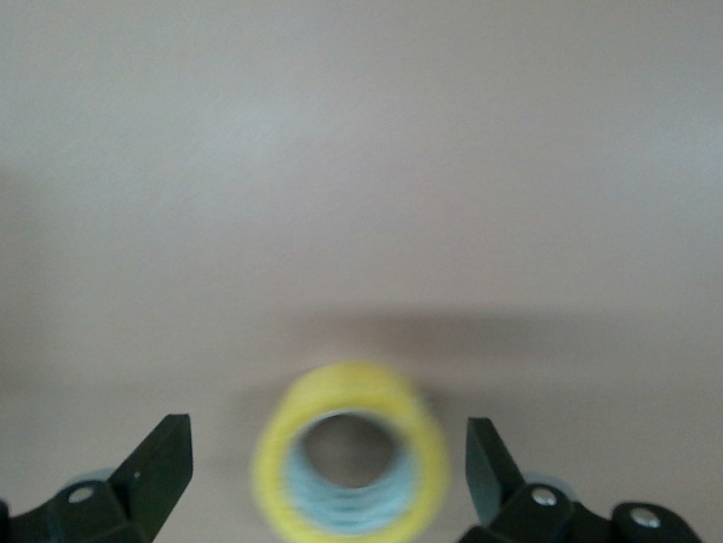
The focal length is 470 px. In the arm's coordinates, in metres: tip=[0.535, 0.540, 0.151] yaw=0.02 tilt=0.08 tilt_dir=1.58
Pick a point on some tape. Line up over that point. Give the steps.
Tape: at (311, 510)
Going straight down, the gripper lands at: (347, 334)
Gap right in the image ≈ -0.022 m
Gap up in the image ≈ -0.097 m
Image right, in the arm's axes = (cos(yaw), sin(yaw)) = (cos(0.02), sin(0.02)) = (1.000, 0.020)
Image up, in the arm's axes = (-sin(yaw), cos(yaw)) = (-0.020, 1.000)
Move = gap right · image right + gap up · image up = -0.022 · (1.000, 0.020) + (-0.097) · (-0.020, 1.000) = (-0.020, -0.097) m
New position = tip + move = (0.535, 0.540) + (-0.020, -0.097) = (0.515, 0.443) m
Length of the move = √((-0.020)² + (-0.097)²) = 0.099 m
Already lined up (within 0.02 m)? 0.099 ≥ 0.02, so no
